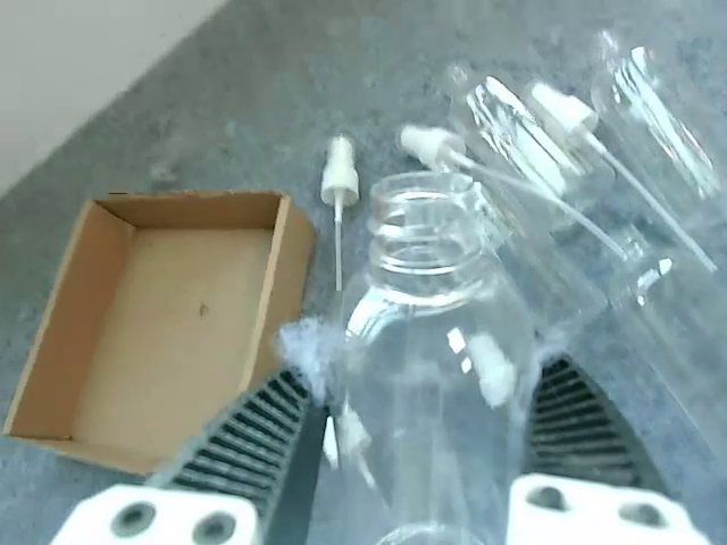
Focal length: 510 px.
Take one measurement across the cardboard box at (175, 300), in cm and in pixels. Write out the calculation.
True span ≈ 15.8 cm
Endpoints: (116, 467), (214, 193)
Apparent span = √((214 - 116)² + (467 - 193)²) = 291 px
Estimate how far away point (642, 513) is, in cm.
7.3
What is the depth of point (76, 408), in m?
0.33
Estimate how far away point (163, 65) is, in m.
0.42
